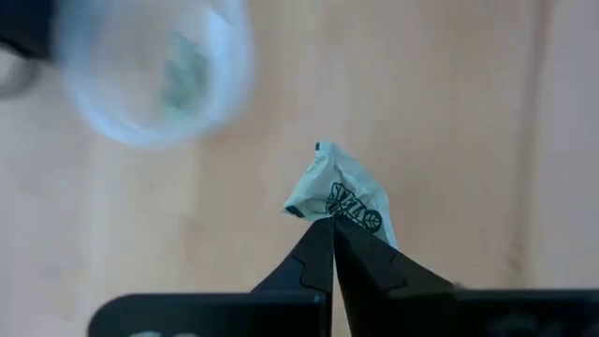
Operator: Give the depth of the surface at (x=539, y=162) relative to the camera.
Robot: Approx. 15.4 centimetres.
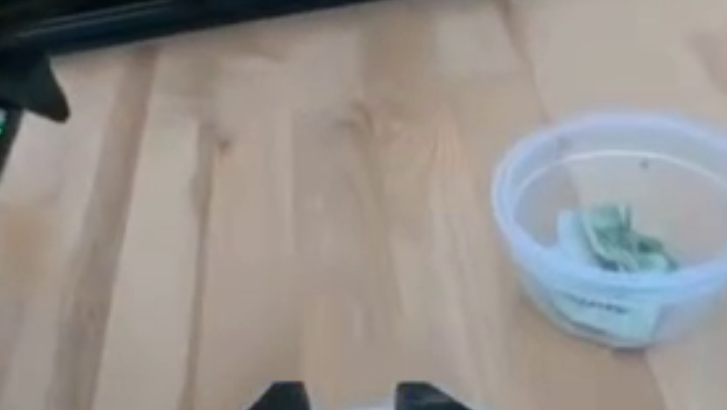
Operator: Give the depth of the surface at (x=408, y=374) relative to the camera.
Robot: Approx. 35.5 centimetres.
